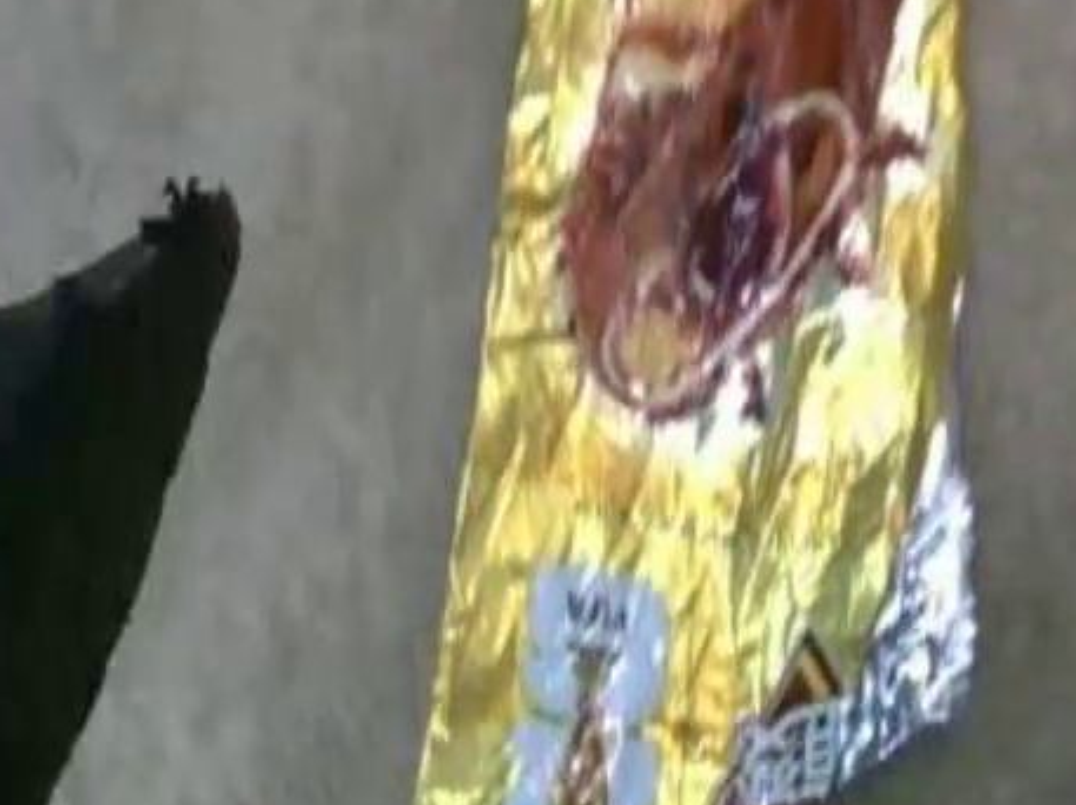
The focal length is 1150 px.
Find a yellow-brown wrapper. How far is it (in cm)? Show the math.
Pixel: (705, 441)
Edge pixels: (504, 175), (960, 232)
Apparent span = sqrt((960 - 504)^2 + (232 - 175)^2) = 460 px
True span ≈ 6.5 cm
Depth = focal length * true span / apparent span = 1150 * 6.5 / 460 = 16.2 cm
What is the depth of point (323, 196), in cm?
19.2
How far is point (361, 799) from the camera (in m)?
0.169
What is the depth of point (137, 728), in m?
0.180
